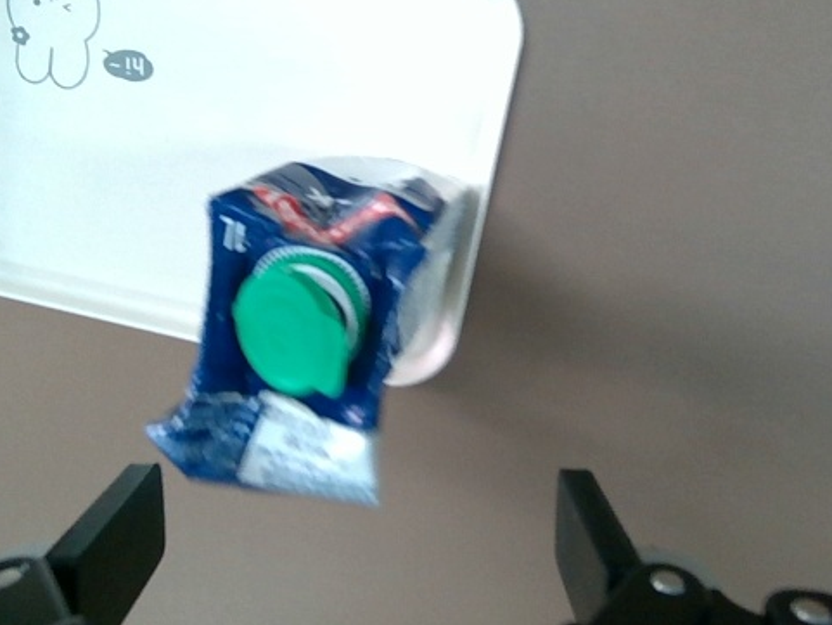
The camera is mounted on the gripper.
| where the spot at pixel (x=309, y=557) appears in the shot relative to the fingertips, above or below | below |
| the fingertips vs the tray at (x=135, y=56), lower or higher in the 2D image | lower |
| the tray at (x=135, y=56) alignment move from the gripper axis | left by 13.2 centimeters, then up by 13.5 centimeters |
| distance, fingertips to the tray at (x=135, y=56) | 27.9 centimeters |
